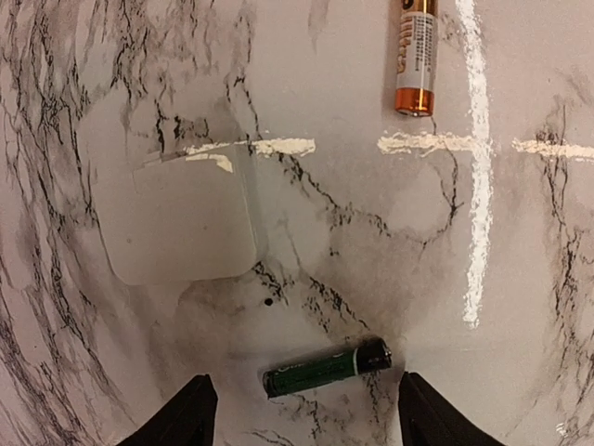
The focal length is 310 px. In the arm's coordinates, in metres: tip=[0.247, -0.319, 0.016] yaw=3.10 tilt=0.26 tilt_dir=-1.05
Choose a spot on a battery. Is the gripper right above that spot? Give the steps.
Battery: at (418, 37)
Going straight down, the gripper lands at: (306, 389)
Gap right in the image ≈ 0.032 m
Gap up in the image ≈ 0.104 m
Image right, in the arm's axes = (cos(yaw), sin(yaw)) = (cos(3.10), sin(3.10)) = (-0.999, 0.042)
Image up, in the arm's axes = (-sin(yaw), cos(yaw)) = (-0.042, -0.999)
Move = gap right × image right + gap up × image up = 0.032 × (-0.999, 0.042) + 0.104 × (-0.042, -0.999) = (-0.036, -0.103) m
Goal = tip + move = (0.247, -0.319) + (-0.036, -0.103) = (0.211, -0.422) m
Distance to move = √((-0.036)² + (-0.103)²) = 0.109 m
Lined up (within 0.02 m)? 0.109 ≥ 0.02, so no
